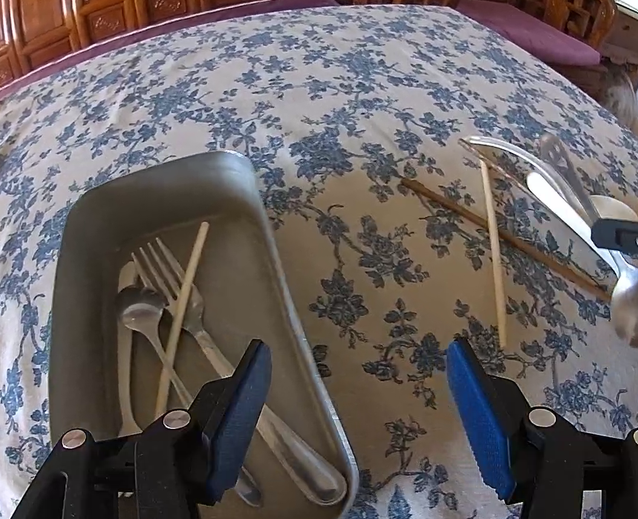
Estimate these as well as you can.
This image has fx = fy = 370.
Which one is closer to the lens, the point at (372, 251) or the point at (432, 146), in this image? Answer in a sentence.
The point at (372, 251) is the nearer one.
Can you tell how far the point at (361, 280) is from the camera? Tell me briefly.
About 22.2 cm from the camera.
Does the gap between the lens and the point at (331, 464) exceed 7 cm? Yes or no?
Yes.
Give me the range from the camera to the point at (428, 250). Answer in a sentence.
I'd estimate 23.5 cm.
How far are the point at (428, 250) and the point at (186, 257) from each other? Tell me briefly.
Looks like 15.8 cm.
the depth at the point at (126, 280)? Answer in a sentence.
It's about 21.4 cm away.
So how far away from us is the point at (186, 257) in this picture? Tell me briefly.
23.2 cm, roughly.
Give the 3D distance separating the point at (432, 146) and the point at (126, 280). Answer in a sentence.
My estimate is 26.3 cm.
